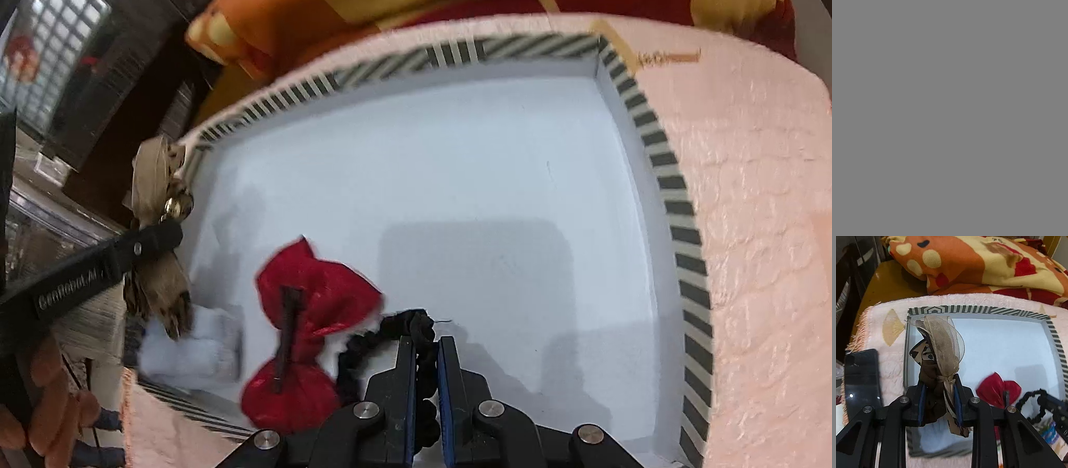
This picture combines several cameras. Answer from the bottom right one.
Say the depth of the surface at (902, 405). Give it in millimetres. 67
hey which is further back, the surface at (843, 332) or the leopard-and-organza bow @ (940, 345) surface at (843, 332)
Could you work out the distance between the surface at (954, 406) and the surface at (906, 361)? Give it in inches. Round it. 4
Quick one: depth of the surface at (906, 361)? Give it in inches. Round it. 6
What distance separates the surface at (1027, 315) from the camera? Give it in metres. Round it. 0.22
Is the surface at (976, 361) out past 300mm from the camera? nope
